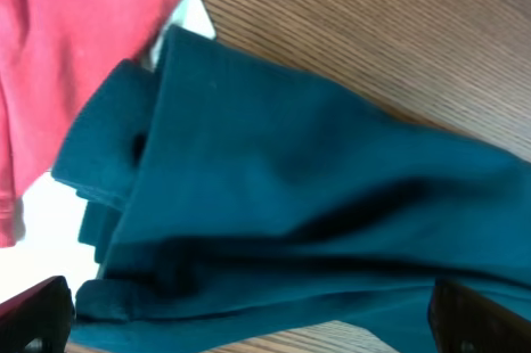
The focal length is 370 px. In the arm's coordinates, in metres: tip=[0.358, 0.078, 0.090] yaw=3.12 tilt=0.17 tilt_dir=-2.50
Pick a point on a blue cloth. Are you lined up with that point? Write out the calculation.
Blue cloth: at (289, 207)
Going straight down, the gripper lands at: (229, 185)
Error right in the image ~ 0.028 m
Error up in the image ~ -0.015 m
Image right, in the arm's axes = (cos(yaw), sin(yaw)) = (cos(3.12), sin(3.12)) = (-1.000, 0.022)
Image up, in the arm's axes = (-sin(yaw), cos(yaw)) = (-0.022, -1.000)
Move = error right * image right + error up * image up = 0.028 * (-1.000, 0.022) + (-0.015) * (-0.022, -1.000) = (-0.028, 0.016) m
New position = tip + move = (0.358, 0.078) + (-0.028, 0.016) = (0.330, 0.094) m
Distance to move = sqrt((-0.028)**2 + 0.016**2) = 0.032 m
Lined up (within 0.02 m)? 0.032 >= 0.02, so no
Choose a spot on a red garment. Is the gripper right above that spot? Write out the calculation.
Red garment: at (14, 27)
Going straight down, the gripper lands at: (229, 185)
Error right in the image ~ -0.081 m
Error up in the image ~ 0.064 m
Image right, in the arm's axes = (cos(yaw), sin(yaw)) = (cos(3.12), sin(3.12)) = (-1.000, 0.022)
Image up, in the arm's axes = (-sin(yaw), cos(yaw)) = (-0.022, -1.000)
Move = error right * image right + error up * image up = -0.081 * (-1.000, 0.022) + 0.064 * (-0.022, -1.000) = (0.080, -0.066) m
New position = tip + move = (0.358, 0.078) + (0.080, -0.066) = (0.438, 0.012) m
Distance to move = sqrt(0.080**2 + (-0.066)**2) = 0.104 m
Lined up (within 0.02 m)? 0.104 >= 0.02, so no
